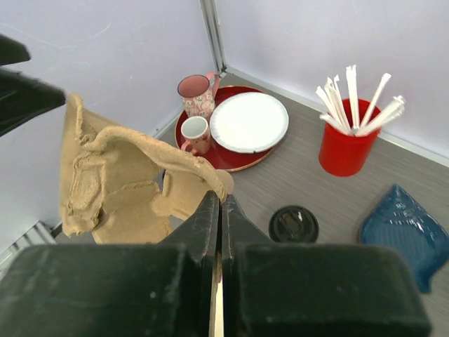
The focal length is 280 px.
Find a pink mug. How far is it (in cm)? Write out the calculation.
Position in the image: (195, 89)
Edges: (177, 90), (214, 97)
Size in the image = √((214 − 177)² + (97 − 90)²) = 38 px
Physical size ≈ 9.8 cm
Depth = focal length × physical size ÷ size in the image = 280 × 9.8 ÷ 38 = 72.2 cm
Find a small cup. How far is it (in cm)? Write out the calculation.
Position in the image: (195, 131)
Edges: (182, 135), (210, 135)
Size in the image = 210 − 182 = 28 px
Physical size ≈ 6.9 cm
Depth = focal length × physical size ÷ size in the image = 280 × 6.9 ÷ 28 = 69.0 cm
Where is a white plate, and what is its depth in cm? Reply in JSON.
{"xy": [250, 122], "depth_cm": 74.8}
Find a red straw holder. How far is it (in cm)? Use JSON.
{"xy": [344, 152], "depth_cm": 57.5}
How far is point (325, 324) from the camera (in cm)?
2.9
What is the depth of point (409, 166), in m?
0.64
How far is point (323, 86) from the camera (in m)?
0.74
